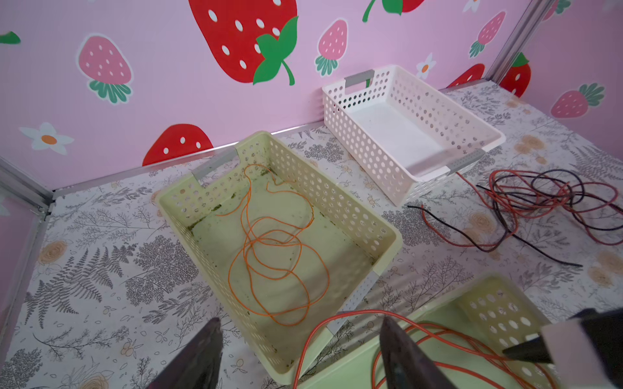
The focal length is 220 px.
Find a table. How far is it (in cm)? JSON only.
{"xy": [101, 269], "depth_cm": 34.5}
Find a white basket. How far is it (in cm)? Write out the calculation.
Pixel: (364, 148)
Opposite edges: (358, 162), (439, 92)
Apparent span = sqrt((439 - 358)^2 + (162 - 92)^2) = 107 px
Physical span: about 22.0 cm
Distance from the camera = focal length * physical span / apparent span = 220 * 22.0 / 107 = 45.2 cm
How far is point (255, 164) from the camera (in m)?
0.42
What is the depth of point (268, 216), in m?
0.39
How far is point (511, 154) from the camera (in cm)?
46.6
